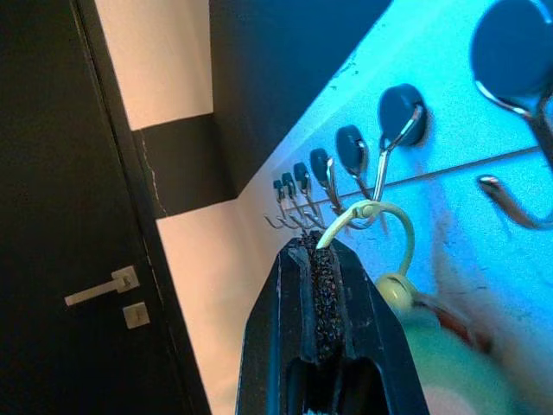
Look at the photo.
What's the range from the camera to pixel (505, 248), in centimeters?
9.7
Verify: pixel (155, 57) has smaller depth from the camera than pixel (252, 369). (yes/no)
No
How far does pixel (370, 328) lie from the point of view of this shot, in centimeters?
7.3
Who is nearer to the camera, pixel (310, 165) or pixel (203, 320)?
pixel (310, 165)
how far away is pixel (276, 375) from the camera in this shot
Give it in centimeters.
6.5
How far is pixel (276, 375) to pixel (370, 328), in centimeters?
2.2
